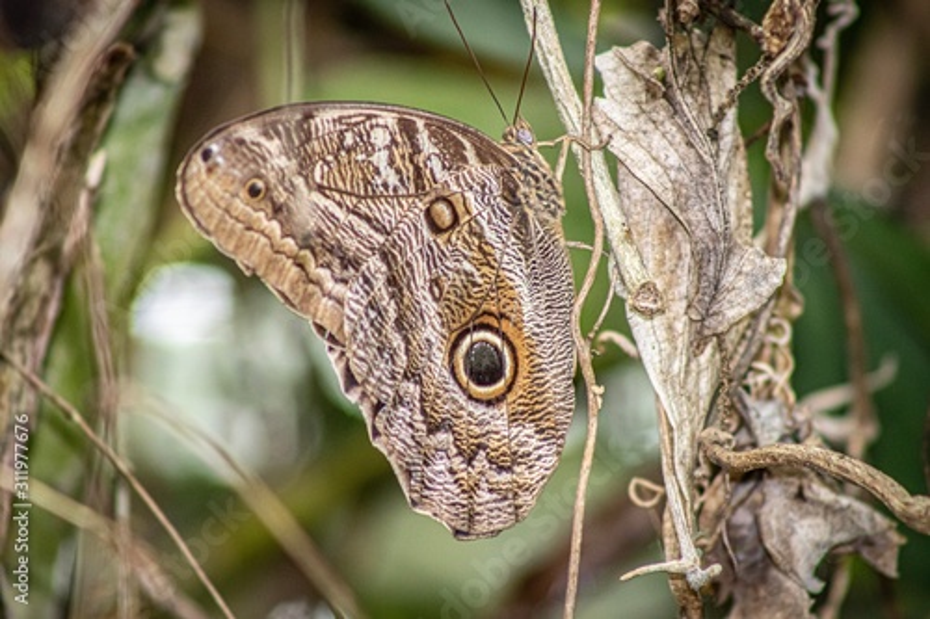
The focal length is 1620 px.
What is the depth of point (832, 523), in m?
0.292
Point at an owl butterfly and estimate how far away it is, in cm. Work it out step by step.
Location: (411, 285)
Opposite edges: (281, 110), (549, 474)
Size in pixels = √((549 − 281)² + (474 − 110)²) = 452 px
Real size ≈ 8.3 cm
Distance from the camera = focal length × real size / size in pixels = 1620 × 8.3 / 452 = 29.7 cm
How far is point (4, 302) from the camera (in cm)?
35.3
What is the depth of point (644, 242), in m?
0.278
